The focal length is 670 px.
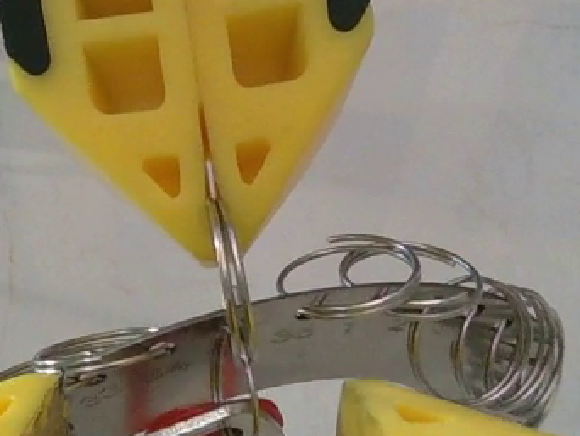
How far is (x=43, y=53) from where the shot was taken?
85 mm

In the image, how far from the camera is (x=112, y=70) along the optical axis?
92mm

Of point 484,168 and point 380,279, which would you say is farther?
point 484,168

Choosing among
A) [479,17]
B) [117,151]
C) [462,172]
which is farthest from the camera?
[479,17]

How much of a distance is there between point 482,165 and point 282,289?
15.4cm

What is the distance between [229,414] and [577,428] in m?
0.22

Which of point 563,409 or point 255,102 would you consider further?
point 563,409

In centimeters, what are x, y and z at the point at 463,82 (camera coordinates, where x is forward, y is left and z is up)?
(45.9, -11.4, 9.1)

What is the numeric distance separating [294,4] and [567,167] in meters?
0.35

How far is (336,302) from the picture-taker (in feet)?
0.38

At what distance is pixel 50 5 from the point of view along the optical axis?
8.5 centimetres

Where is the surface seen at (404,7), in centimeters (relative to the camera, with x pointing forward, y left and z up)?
(52.9, -8.9, 16.5)

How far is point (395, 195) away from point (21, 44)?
11.87 inches

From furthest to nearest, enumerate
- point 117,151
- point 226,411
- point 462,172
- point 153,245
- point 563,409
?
point 462,172
point 153,245
point 563,409
point 226,411
point 117,151

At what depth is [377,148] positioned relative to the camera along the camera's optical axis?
399 mm

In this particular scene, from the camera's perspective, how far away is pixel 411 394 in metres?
0.09

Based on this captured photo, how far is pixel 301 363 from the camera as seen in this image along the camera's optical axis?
4.67 inches

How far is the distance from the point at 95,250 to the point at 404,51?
274 mm

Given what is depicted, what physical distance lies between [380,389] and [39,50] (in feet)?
0.21

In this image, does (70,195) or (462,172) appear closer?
(70,195)

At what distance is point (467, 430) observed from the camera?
0.08 metres

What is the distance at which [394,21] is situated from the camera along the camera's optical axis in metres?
0.51

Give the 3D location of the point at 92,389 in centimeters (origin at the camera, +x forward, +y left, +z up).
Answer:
(10.3, 3.1, -2.7)
